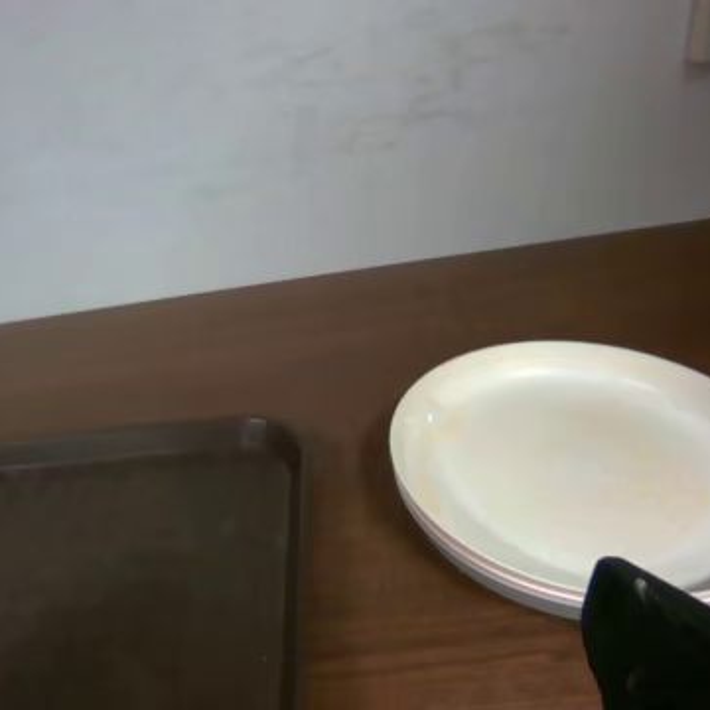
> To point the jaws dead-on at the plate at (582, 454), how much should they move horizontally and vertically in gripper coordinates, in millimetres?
Move the gripper 161 mm to the right and 119 mm down.
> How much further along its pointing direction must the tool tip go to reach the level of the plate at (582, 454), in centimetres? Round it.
21 cm or so.
